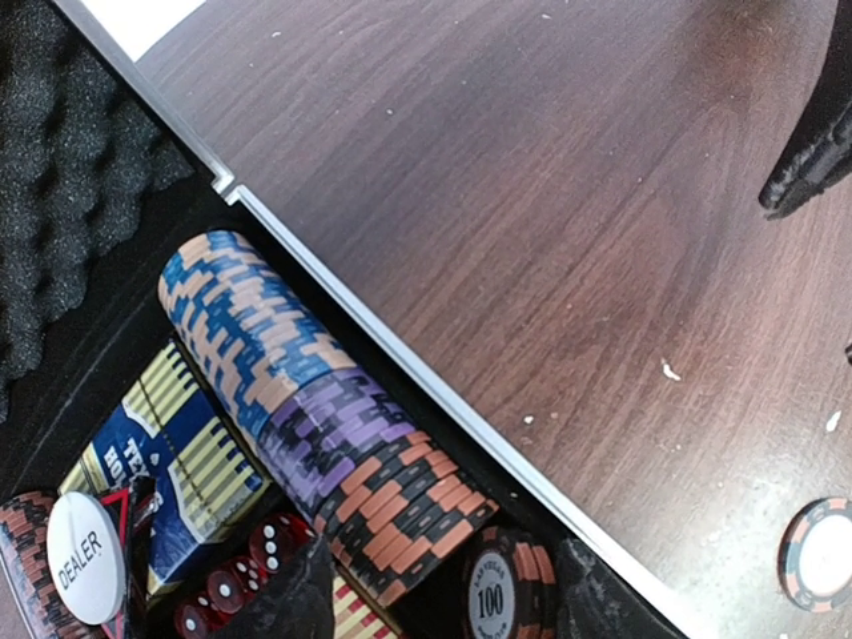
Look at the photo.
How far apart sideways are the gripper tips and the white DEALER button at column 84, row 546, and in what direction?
0.120 m to the left.

